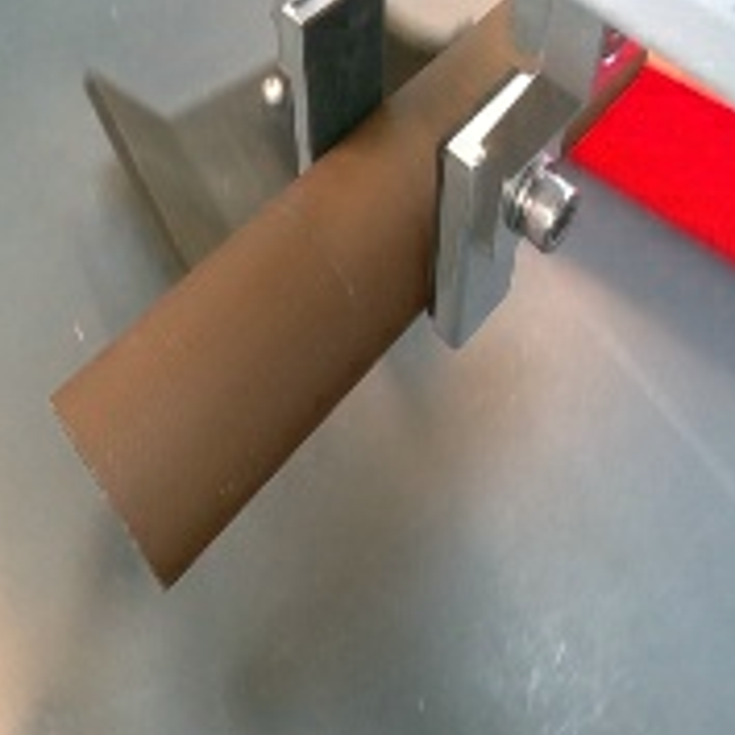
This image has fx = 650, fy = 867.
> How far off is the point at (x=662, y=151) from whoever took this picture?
approx. 25.6 centimeters
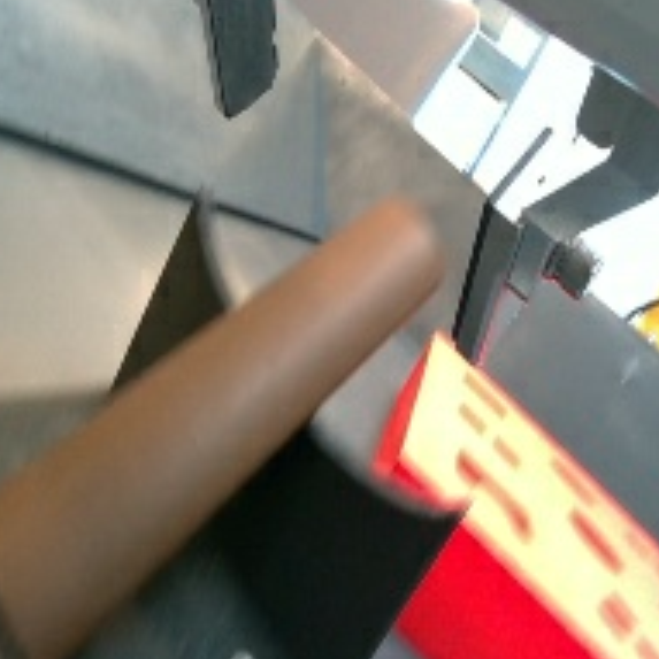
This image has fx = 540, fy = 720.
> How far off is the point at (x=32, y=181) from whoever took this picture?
approx. 28.9 centimeters
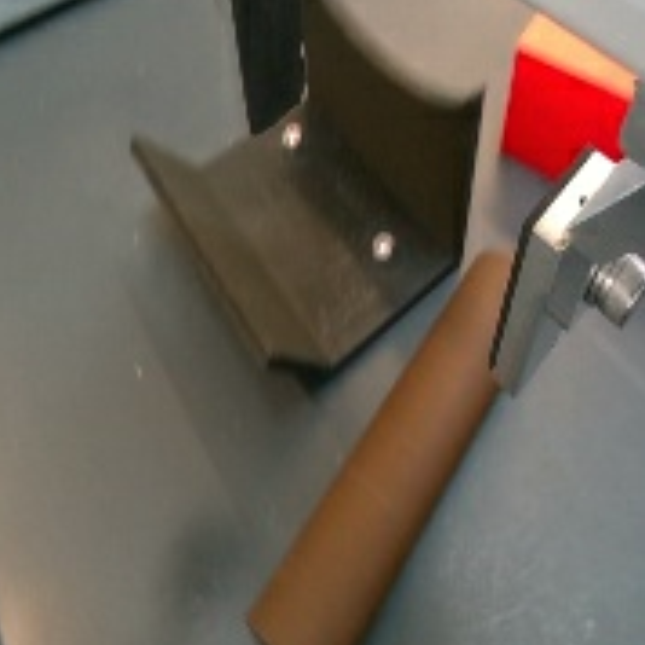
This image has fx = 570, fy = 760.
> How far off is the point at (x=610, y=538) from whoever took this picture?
approx. 20.3 centimeters
